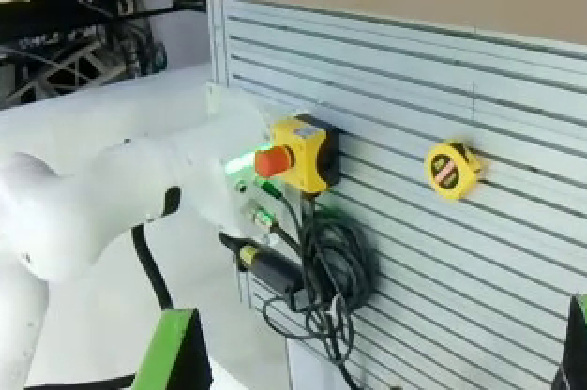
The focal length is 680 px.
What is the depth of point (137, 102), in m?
2.01
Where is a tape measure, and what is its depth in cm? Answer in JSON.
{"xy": [452, 165], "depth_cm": 70.6}
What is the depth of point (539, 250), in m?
0.67
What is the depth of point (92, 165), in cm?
81.5
